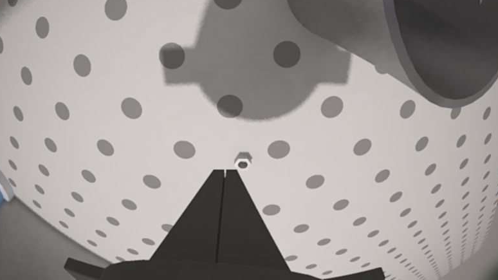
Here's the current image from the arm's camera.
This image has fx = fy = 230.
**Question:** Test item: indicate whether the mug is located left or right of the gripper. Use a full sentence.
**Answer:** With the gripper as reference, the mug sits to the right.

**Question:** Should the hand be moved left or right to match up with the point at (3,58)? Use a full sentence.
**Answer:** The point at (3,58) is positioned to the gripper's left.

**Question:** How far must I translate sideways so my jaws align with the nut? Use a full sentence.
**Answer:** In the left-right direction, the nut is displaced from the claw by 1.0 centimeters right.

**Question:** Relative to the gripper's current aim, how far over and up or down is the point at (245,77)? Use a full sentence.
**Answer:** For the TCP to aim directly at the point at (245,77), the required in-plane correction is 1.2 centimeters right and 4.0 centimeters up.

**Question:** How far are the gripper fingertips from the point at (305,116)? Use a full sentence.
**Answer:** The distance from the fingertips to the point at (305,116) is 8.4 centimeters.

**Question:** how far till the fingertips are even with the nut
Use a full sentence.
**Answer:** The remaining forward travel before the fingers are even with the nut is 5.5 centimeters.

